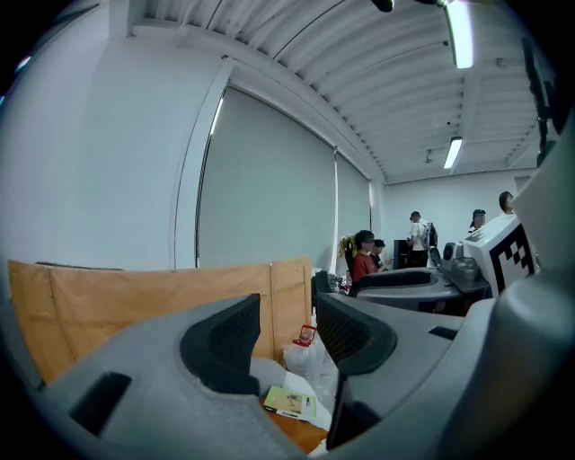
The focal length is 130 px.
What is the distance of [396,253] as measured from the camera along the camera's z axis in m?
2.74

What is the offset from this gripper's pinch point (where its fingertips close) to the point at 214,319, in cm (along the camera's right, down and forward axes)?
(-4.6, -0.5, -5.2)

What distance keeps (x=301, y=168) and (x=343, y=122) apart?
3.861ft

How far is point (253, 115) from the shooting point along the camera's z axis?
1.05 m

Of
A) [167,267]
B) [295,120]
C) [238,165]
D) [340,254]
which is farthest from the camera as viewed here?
[340,254]

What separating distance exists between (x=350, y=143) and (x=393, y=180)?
2.39 meters

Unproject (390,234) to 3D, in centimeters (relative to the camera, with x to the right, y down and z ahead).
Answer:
(284.2, 19.6, 321.7)

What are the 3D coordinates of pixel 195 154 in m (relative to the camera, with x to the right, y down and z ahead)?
(-0.491, -0.391, 0.593)

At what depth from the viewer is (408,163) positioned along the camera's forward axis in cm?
245.2

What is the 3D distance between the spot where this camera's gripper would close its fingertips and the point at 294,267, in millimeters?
904

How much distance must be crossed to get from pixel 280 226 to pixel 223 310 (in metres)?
1.16

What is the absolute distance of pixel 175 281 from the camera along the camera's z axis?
0.48 meters

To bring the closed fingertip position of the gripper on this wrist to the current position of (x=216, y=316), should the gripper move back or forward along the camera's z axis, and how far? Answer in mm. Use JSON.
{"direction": "back", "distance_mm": 49}

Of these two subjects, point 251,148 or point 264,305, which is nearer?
point 264,305

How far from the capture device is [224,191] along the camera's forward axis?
2.941ft

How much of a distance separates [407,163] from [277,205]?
137.17 inches

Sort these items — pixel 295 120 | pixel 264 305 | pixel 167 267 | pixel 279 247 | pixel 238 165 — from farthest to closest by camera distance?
pixel 295 120 > pixel 279 247 > pixel 238 165 > pixel 264 305 > pixel 167 267

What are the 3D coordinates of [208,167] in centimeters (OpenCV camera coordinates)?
(-54.3, -41.3, 82.1)

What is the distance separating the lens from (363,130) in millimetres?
1805

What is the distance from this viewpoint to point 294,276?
96.8 centimetres

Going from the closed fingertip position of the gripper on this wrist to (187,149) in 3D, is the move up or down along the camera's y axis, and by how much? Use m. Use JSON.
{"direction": "up", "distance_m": 0.468}

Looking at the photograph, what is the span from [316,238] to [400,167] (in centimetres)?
323.9

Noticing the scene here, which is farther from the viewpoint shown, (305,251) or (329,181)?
(329,181)

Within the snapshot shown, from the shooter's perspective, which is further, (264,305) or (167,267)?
(264,305)

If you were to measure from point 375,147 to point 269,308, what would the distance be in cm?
314.0

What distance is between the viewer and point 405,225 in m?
2.99

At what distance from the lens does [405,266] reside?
101.76 inches
